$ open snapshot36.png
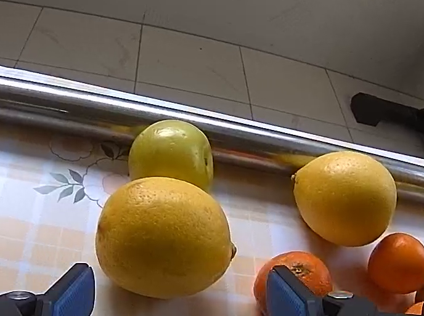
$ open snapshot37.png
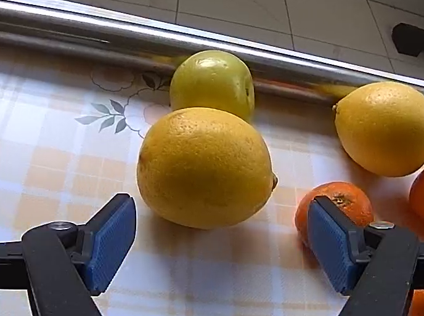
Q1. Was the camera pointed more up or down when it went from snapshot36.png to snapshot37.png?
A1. Down

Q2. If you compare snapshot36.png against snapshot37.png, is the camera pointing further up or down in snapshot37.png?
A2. Down

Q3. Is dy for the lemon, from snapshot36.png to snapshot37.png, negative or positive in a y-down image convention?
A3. Negative

